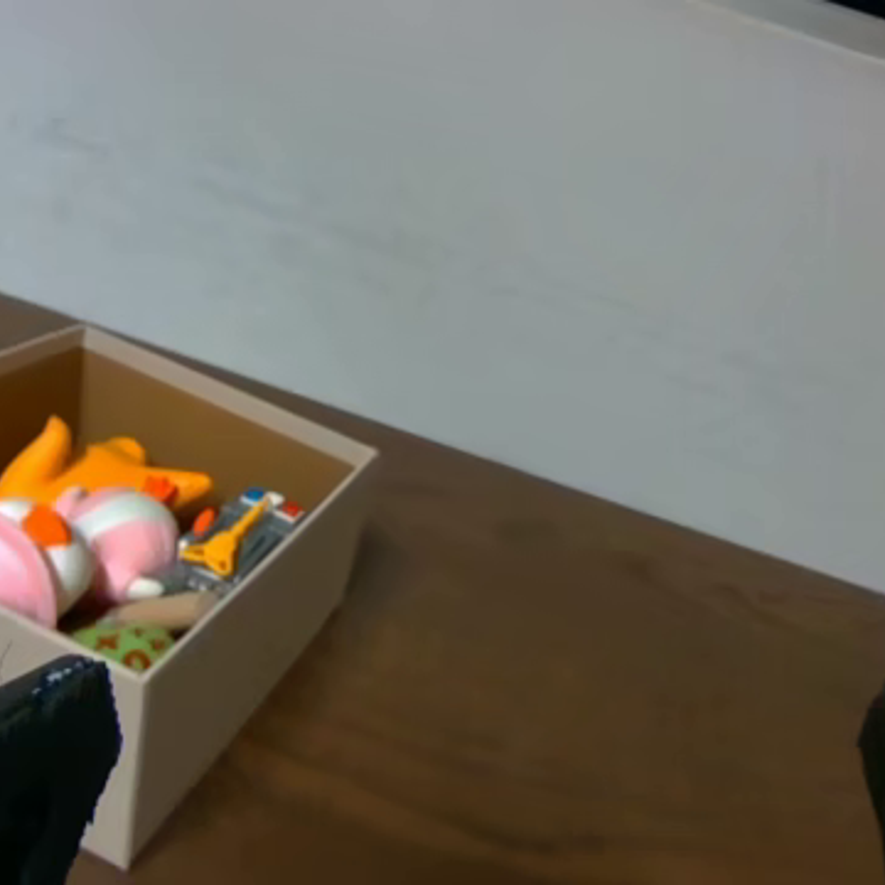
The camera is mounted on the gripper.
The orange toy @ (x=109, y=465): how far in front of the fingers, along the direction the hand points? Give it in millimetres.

About 279 millimetres

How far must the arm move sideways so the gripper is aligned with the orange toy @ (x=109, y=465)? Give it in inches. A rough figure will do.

Left 7 inches

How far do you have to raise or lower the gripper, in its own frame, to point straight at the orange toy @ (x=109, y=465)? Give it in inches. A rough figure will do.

Down 4 inches

